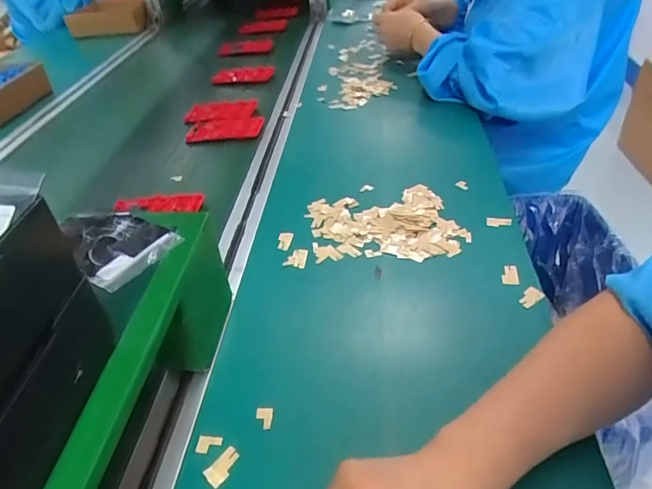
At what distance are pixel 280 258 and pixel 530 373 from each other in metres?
0.27

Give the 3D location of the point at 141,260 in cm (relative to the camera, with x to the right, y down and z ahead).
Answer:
(-13.9, 1.2, 35.0)

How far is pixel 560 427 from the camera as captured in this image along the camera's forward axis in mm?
317

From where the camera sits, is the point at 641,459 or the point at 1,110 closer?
the point at 641,459

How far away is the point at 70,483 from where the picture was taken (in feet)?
0.83

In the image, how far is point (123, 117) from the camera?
3.177 feet

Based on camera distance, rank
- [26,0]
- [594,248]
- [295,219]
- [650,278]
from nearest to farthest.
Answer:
1. [650,278]
2. [295,219]
3. [594,248]
4. [26,0]

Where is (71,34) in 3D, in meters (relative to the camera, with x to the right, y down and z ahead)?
(-0.694, -0.572, 1.264)

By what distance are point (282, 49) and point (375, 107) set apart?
356 mm

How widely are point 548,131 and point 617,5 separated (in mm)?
203

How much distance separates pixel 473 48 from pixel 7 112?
0.81 m

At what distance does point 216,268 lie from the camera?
1.380ft

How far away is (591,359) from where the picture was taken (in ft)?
1.08

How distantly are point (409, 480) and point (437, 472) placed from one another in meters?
0.02

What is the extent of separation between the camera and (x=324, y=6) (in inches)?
49.27

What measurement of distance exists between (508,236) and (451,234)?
0.06 metres

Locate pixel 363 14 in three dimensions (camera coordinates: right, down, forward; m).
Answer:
(0.097, -0.591, 1.192)

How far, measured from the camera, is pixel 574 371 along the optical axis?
328 millimetres

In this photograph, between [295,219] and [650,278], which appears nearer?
[650,278]

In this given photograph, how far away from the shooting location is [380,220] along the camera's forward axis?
0.54 metres

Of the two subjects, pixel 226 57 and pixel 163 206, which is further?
pixel 226 57

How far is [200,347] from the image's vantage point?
1.266 feet

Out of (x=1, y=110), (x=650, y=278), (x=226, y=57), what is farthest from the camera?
(x=226, y=57)
